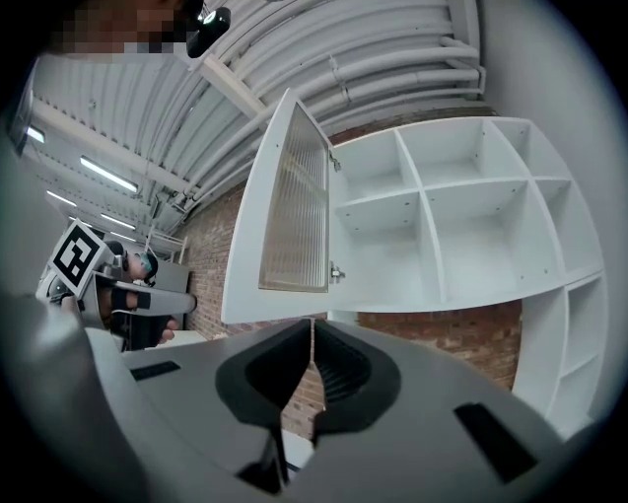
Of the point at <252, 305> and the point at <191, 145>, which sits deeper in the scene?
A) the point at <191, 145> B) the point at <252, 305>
A) the point at <191, 145>
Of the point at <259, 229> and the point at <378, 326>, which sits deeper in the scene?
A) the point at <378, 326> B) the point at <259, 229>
A) the point at <378, 326>
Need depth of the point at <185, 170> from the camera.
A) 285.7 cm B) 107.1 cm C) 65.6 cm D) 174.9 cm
D) 174.9 cm
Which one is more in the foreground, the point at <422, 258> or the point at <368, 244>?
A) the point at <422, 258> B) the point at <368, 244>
A) the point at <422, 258>
